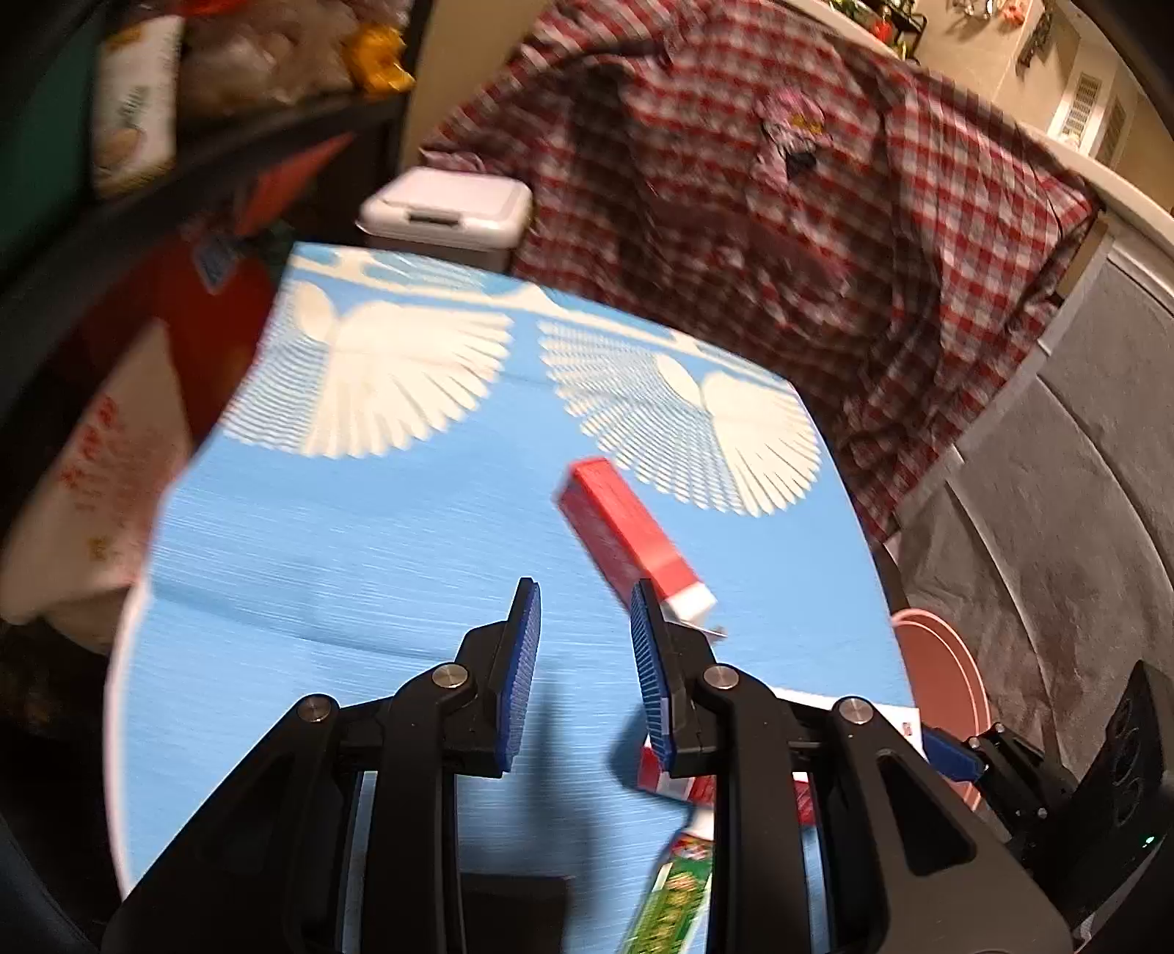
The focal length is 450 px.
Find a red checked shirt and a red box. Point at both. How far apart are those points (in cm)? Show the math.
Red checked shirt: at (756, 183), depth ≈ 49.4 cm
Red box: at (629, 548), depth ≈ 22.6 cm
Gap across the image ≈ 48.7 cm
Depth gap = 49.4 - 22.6 = 26.8 cm
Total distance = √(gap across the image² + depth gap²) = √(48.7² + 26.8²) = 55.6 cm
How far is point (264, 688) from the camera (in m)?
0.146
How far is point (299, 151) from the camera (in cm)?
26.8
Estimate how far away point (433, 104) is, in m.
0.470
